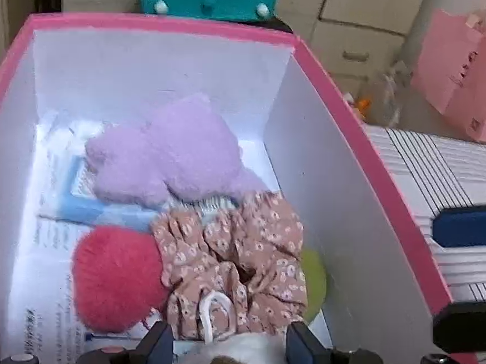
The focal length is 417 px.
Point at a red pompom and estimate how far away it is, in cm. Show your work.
Location: (117, 278)
Edges: (117, 226), (123, 332)
Size in pixels = √((123 - 117)² + (332 - 226)²) = 106 px
Real size ≈ 5.9 cm
Depth = focal length × real size / size in pixels = 417 × 5.9 / 106 = 23.2 cm
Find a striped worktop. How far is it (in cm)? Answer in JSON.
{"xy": [461, 169], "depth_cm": 43.9}
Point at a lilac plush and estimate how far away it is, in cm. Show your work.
Location: (165, 153)
Edges: (93, 183), (237, 140)
Size in pixels = √((237 - 93)² + (183 - 140)²) = 150 px
Real size ≈ 10.2 cm
Depth = focal length × real size / size in pixels = 417 × 10.2 / 150 = 28.4 cm
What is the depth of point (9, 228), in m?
0.231
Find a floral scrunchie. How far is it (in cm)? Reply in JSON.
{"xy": [237, 264], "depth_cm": 22.8}
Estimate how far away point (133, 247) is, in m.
0.227
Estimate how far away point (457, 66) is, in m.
0.893
